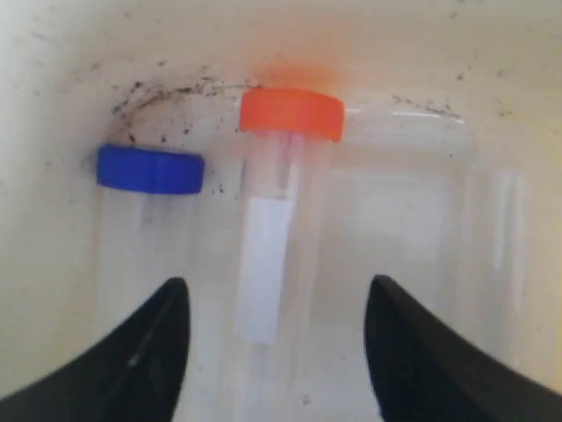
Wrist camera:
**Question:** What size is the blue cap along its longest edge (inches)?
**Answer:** Approximately 1.5 inches.

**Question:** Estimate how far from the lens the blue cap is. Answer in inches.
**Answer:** About 5.9 inches.

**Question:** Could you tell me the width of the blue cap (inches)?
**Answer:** 0.6 inches

